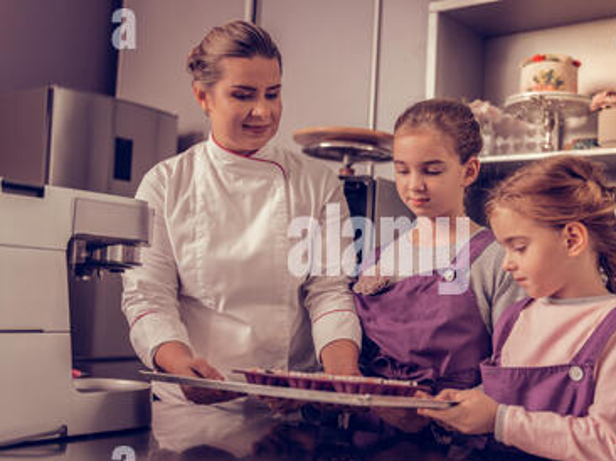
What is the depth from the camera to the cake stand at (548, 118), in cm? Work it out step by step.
Opposite edges: (505, 111), (592, 111)
Physical span across the line of sight ≈ 25.7 cm
Span in pixels = 592 - 505 = 87 px
Focal length ≈ 780 px
Distance = focal length · physical span / span in pixels = 780 · 25.7 / 87 = 230.4 cm
